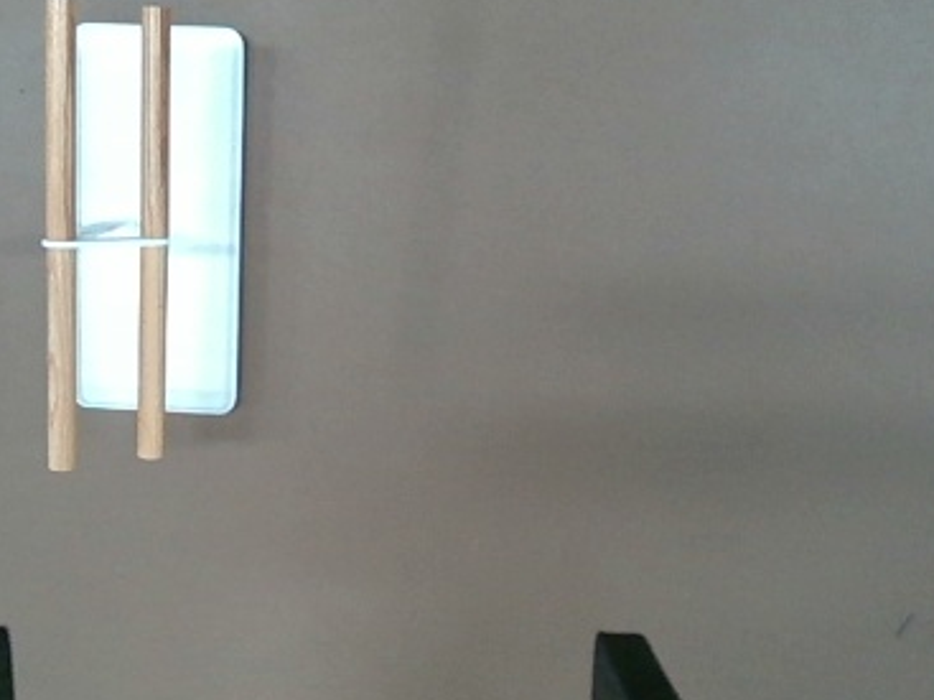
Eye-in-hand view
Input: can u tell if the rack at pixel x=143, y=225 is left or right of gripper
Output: left
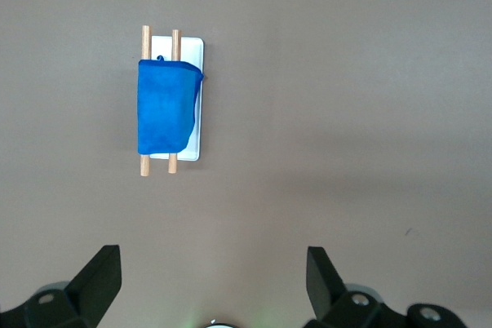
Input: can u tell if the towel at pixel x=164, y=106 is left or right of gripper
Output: left
